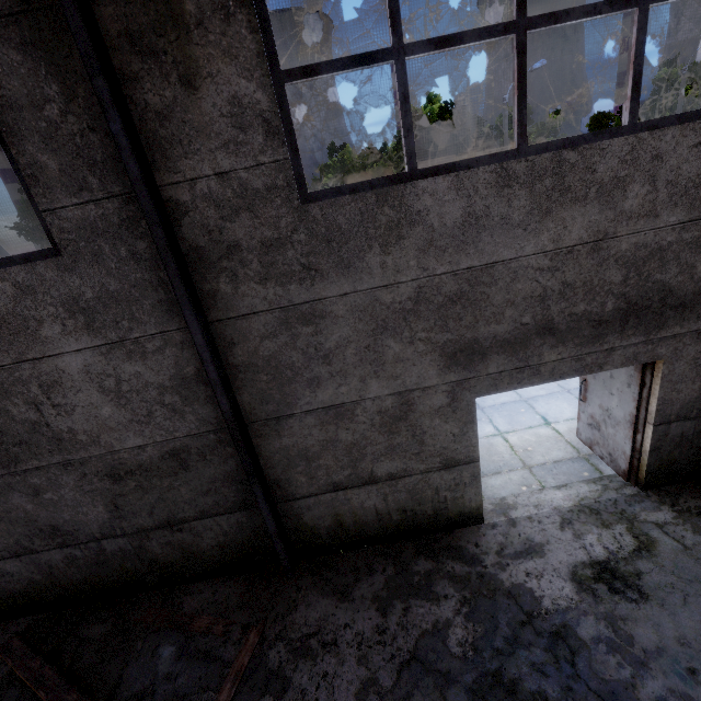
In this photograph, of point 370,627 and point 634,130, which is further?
point 370,627

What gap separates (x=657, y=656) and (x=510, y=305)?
151 inches

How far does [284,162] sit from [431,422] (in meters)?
3.38

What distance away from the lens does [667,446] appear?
4938mm

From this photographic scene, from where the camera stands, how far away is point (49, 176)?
126 inches

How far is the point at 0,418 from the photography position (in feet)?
13.4

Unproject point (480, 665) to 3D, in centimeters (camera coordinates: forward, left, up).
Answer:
(374, -139, -336)

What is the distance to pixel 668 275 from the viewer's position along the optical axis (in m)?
3.99

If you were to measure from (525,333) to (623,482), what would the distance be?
340 centimetres

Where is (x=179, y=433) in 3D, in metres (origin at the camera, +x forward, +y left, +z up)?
(4.30, 2.11, -1.02)

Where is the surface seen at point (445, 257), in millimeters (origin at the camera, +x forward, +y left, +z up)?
(3736, -1010, 987)

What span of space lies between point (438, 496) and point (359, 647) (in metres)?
2.01

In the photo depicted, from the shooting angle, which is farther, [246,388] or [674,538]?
[674,538]

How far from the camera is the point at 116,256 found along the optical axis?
3.50 m

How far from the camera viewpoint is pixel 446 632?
4074 mm

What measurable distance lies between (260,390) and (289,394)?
35cm

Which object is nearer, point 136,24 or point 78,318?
point 136,24

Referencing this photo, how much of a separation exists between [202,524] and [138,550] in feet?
3.40

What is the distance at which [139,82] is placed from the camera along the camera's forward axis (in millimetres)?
3000

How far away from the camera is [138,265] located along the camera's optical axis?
3549mm

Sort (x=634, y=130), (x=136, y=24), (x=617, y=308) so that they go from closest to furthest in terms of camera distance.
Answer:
(x=136, y=24) < (x=634, y=130) < (x=617, y=308)

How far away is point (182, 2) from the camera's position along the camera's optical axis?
9.27 feet

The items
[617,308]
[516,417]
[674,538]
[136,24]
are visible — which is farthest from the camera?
[516,417]
